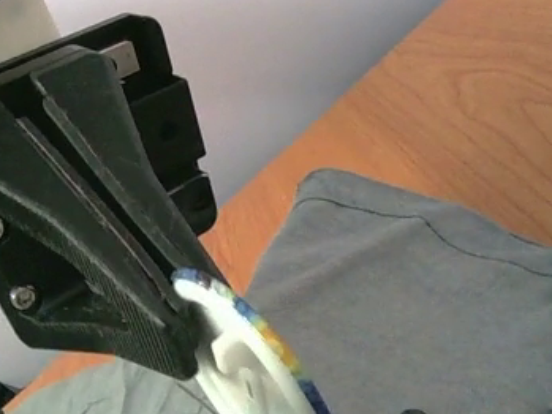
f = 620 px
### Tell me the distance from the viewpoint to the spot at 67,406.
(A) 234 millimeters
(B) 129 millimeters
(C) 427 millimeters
(C) 427 millimeters

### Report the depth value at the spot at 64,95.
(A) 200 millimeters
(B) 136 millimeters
(B) 136 millimeters

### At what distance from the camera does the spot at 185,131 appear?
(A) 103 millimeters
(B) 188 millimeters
(B) 188 millimeters

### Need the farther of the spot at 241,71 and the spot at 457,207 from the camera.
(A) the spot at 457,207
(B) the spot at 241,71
(B) the spot at 241,71

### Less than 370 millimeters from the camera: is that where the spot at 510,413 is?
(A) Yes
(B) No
(A) Yes

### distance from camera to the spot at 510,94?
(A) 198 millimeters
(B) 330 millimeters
(B) 330 millimeters

